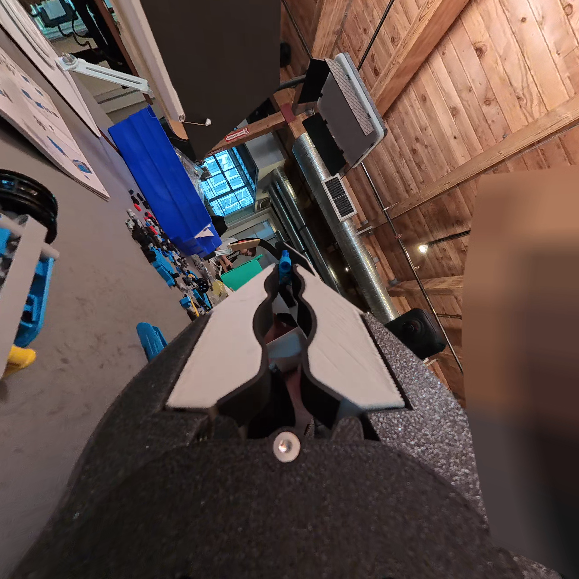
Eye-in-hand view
(1) Tell me: pixel (270, 427) or pixel (134, 518), which is nearer the camera?
1. pixel (134, 518)
2. pixel (270, 427)
Solution: 1.
(2) Need the closer of pixel (136, 385) and pixel (66, 88) to the camera.
1. pixel (136, 385)
2. pixel (66, 88)
Solution: 1.
(3) When you look at this photo, can you tell me which of the two, pixel (144, 565) or pixel (377, 410), is positioned farther away from the camera that took it?
1. pixel (377, 410)
2. pixel (144, 565)
Solution: 1.
(4) What's the range from the camera to pixel (93, 509)?
1. 4.6 centimetres
2. 19.3 centimetres
3. 2.2 centimetres
4. 9.4 centimetres
Solution: 1.
(5) distance from pixel (377, 410) to pixel (93, 509)?
1. 6.3 centimetres
2. 12.4 centimetres
Solution: 1.
